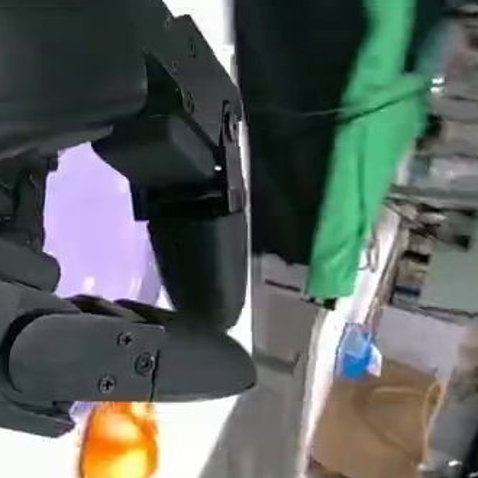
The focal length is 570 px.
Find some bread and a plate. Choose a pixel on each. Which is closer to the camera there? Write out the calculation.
Bread: pixel (116, 451), depth ≈ 45.3 cm
Plate: pixel (99, 226), depth ≈ 41.0 cm
Depths: 41.0 < 45.3
Closer to the camera: plate
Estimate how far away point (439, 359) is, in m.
5.29
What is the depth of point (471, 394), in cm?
512.5
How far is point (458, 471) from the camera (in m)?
4.89
